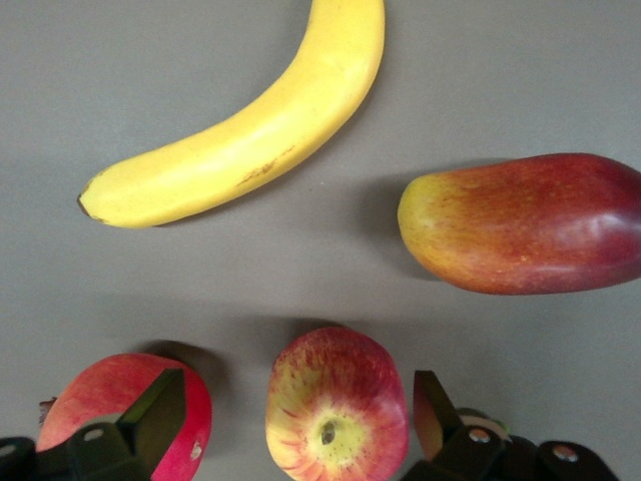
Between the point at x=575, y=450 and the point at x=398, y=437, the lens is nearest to the point at x=575, y=450.
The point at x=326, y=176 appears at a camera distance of 21.5 cm.
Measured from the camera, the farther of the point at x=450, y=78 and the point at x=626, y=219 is the point at x=450, y=78.
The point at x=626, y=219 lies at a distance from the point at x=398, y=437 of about 13.0 cm.
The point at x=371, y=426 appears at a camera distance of 16.5 cm.
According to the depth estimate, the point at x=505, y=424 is 22.9 cm from the camera.
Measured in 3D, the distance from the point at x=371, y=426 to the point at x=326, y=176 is 12.7 cm.
